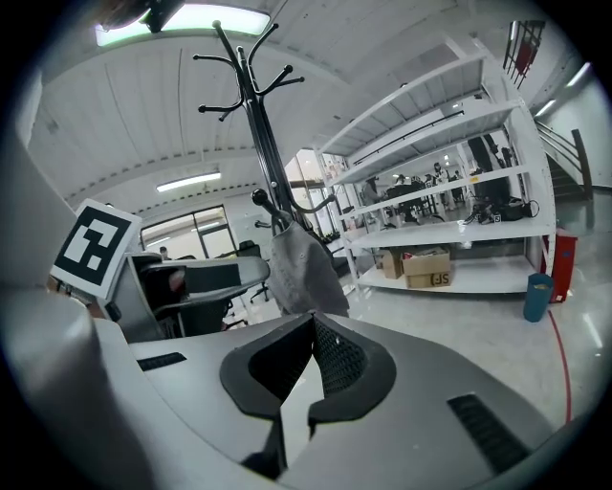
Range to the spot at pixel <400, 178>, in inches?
About 54.8 inches from the camera.
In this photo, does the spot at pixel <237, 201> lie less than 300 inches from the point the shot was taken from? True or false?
True.
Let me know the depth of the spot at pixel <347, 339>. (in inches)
The spot at pixel <347, 339> sits about 2.7 inches away.
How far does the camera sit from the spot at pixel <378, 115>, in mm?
Approximately 1008 millimetres.
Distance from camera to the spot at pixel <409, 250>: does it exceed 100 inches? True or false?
False.
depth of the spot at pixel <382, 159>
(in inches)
Roughly 44.8 inches from the viewpoint.
